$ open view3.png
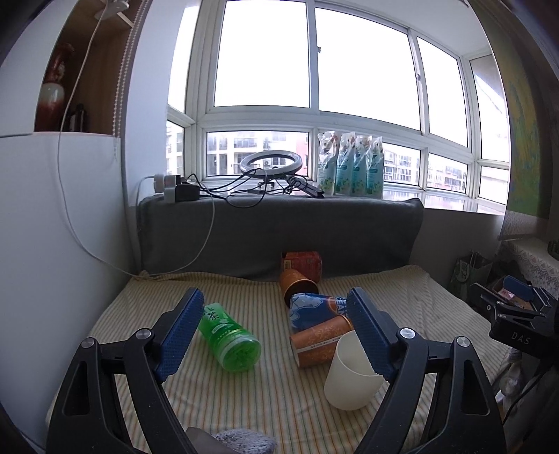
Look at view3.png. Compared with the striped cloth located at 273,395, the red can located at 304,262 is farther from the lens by 28 centimetres.
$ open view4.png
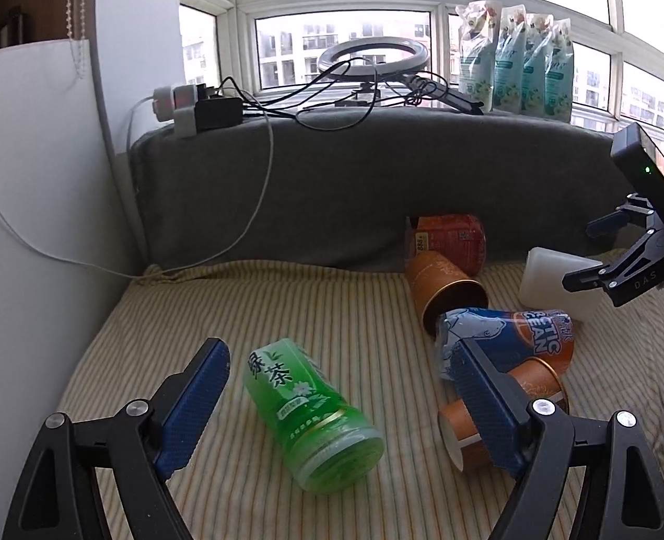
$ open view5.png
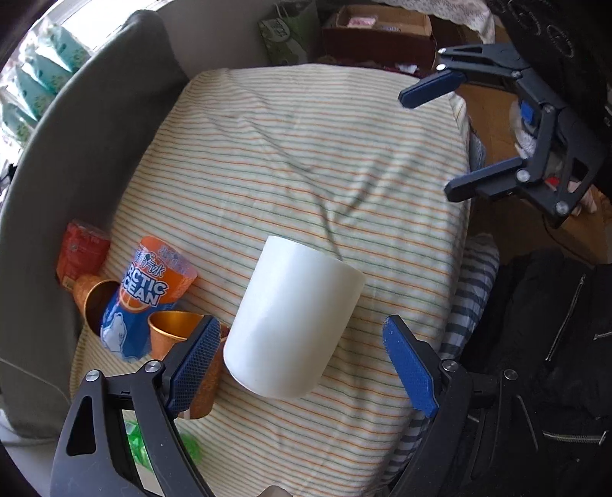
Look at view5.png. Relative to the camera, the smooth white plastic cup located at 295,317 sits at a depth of 12 centimetres.
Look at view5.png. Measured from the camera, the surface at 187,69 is 32 centimetres away.
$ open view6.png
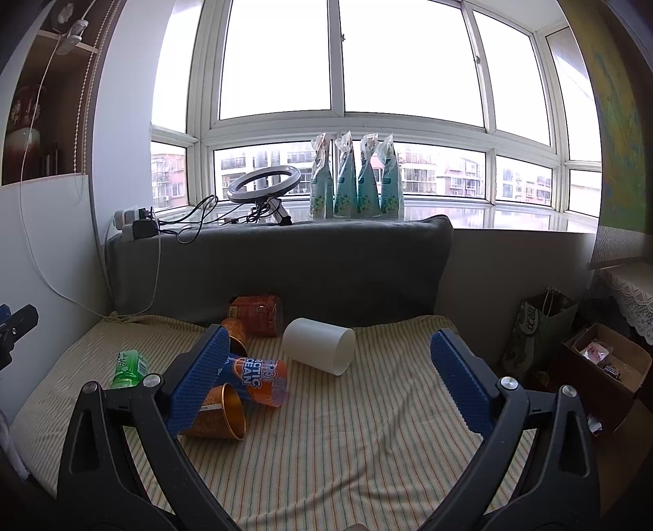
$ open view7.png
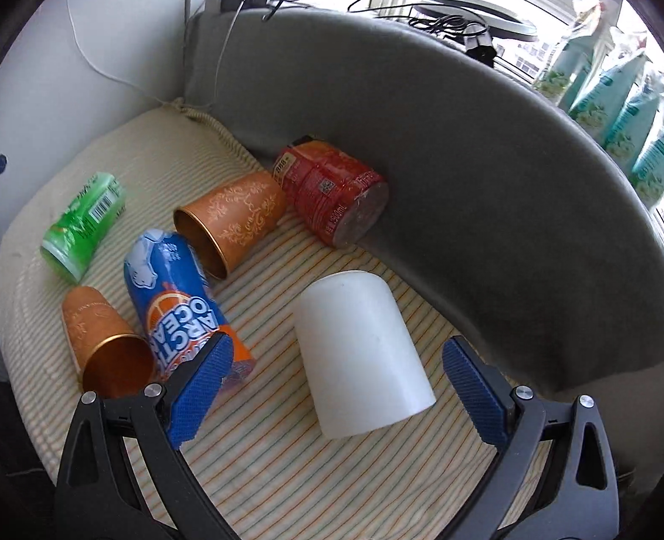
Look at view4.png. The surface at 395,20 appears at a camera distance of 87 centimetres.
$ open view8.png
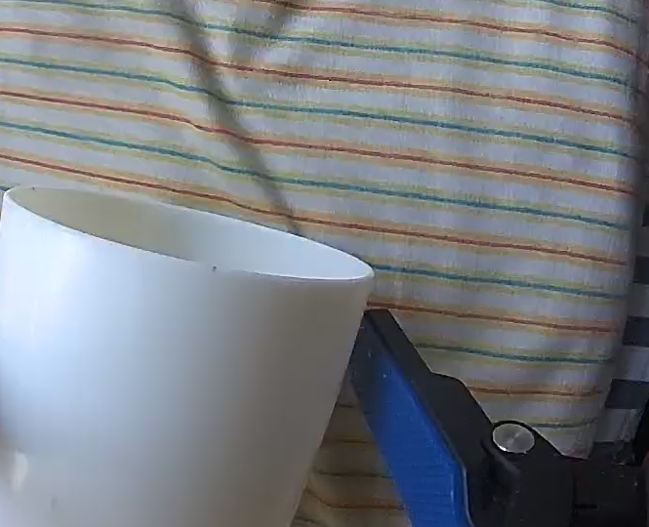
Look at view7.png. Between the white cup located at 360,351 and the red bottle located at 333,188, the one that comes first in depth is the white cup.
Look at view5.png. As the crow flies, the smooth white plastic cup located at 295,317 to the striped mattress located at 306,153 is 17 centimetres.
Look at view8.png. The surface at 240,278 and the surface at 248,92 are 8 centimetres apart.
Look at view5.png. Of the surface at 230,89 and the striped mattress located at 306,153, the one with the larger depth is the surface at 230,89.
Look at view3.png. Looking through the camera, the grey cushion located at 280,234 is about 54 centimetres away.
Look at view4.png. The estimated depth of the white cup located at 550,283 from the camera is 29 centimetres.
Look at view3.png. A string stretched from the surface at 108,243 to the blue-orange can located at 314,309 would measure 51 centimetres.
